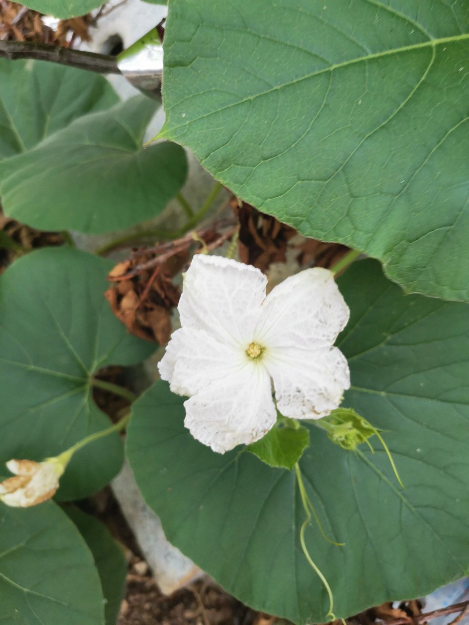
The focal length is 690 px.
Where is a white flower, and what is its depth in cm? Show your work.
Pixel: (254, 350)
Endpoints: (185, 404), (335, 286)
Apparent size = sqrt((335 - 185)^2 + (404 - 286)^2) = 191 px
Real size: about 8.3 cm
Depth = focal length * real size / apparent size = 690 * 8.3 / 191 = 30.0 cm
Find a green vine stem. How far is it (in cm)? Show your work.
Pixel: (303, 544)
Endpoints: (294, 465), (332, 620)
Apparent size = sqrt((332 - 294)^2 + (620 - 465)^2) = 160 px
Real size: about 8.4 cm
Depth = focal length * real size / apparent size = 690 * 8.4 / 160 = 36.2 cm
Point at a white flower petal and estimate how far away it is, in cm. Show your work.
Pixel: (304, 312)
Endpoints: (256, 339), (339, 290)
Apparent size = sqrt((339 - 256)^2 + (339 - 290)^2) = 96 px
Real size: about 4.2 cm
Depth = focal length * real size / apparent size = 690 * 4.2 / 96 = 30.2 cm
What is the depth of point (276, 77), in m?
0.292
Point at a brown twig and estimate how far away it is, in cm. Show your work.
Pixel: (178, 247)
Endpoints: (109, 279), (237, 223)
Apparent size = sqrt((237 - 109)^2 + (279 - 223)^2) = 140 px
Real size: about 8.5 cm
Depth = focal length * real size / apparent size = 690 * 8.5 / 140 = 41.9 cm
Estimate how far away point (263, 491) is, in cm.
38.8
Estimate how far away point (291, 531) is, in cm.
38.1
